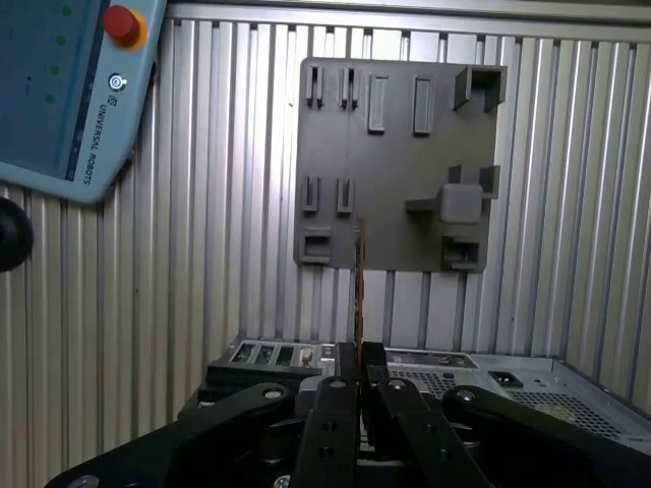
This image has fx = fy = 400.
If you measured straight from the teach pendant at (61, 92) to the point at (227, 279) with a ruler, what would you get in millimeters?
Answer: 244
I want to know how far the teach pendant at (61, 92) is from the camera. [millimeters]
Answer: 387
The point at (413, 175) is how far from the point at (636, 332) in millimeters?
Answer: 303
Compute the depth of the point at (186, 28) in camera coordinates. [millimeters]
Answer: 414
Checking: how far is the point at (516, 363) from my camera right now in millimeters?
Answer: 432
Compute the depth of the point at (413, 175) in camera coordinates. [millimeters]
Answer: 419
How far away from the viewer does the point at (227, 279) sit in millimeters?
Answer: 437
